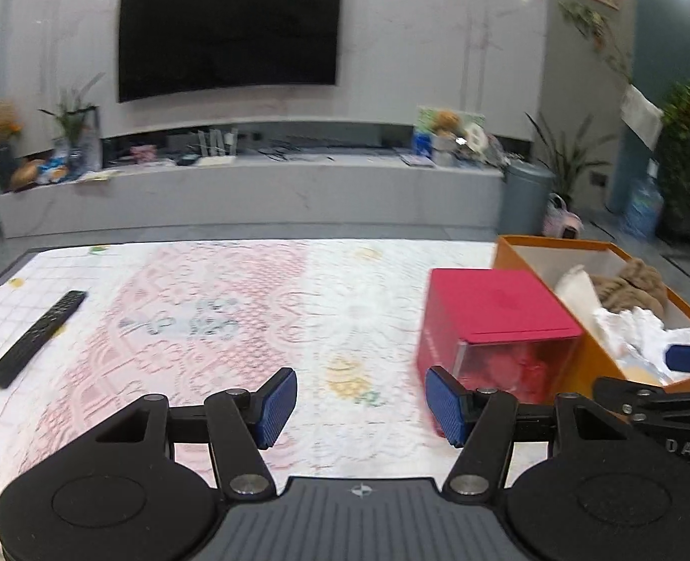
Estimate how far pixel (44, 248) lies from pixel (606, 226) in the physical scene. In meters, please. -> approx. 3.537 meters
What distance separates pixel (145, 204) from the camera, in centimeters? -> approx. 172.7 centimeters
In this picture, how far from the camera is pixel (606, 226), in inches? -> approx. 83.9 inches
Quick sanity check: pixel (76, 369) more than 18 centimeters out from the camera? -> yep
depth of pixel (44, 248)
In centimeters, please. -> approx. 161.1 centimeters
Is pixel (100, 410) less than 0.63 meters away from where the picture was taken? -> yep
